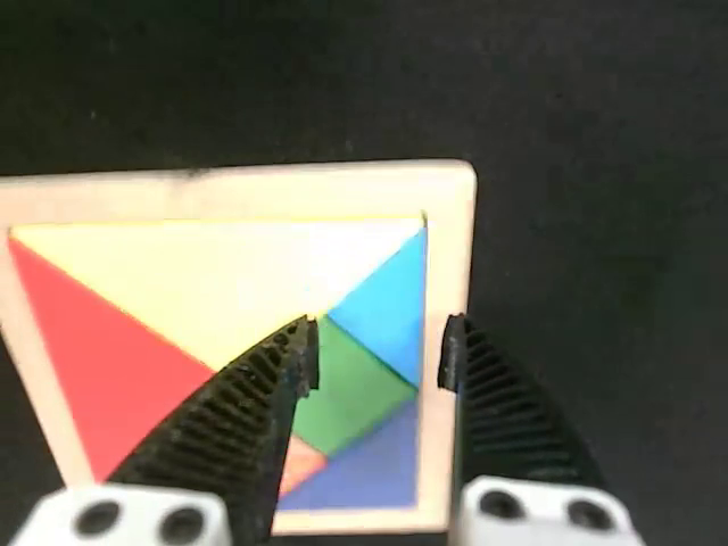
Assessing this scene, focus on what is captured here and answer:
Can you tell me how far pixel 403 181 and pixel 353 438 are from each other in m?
0.093

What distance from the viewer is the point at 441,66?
4.97 inches

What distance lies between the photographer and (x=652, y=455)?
0.182 meters

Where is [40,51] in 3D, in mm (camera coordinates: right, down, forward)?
(-77, -52, 125)

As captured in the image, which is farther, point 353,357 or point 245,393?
point 353,357

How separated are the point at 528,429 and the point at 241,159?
0.094 meters

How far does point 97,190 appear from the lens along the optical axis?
0.458ft

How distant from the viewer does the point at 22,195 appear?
0.140 metres

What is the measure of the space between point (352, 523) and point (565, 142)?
15.7 centimetres

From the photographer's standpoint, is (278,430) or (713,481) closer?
(278,430)

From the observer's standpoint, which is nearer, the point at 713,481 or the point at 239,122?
the point at 239,122

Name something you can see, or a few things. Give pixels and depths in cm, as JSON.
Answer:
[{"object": "yellow triangle", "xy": [205, 266], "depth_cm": 15.0}, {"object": "light blue triangle", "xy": [388, 300], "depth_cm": 15.5}, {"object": "red triangle", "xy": [102, 364], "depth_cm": 16.4}, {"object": "green square", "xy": [358, 398], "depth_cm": 17.2}]

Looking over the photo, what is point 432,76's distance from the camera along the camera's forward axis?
0.417 feet

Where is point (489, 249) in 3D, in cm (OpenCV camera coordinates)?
(3.8, -0.4, 14.8)

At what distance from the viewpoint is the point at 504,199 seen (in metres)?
0.142

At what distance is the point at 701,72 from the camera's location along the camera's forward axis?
128mm

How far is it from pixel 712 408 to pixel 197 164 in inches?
7.17

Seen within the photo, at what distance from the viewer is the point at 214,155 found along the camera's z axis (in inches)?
5.35
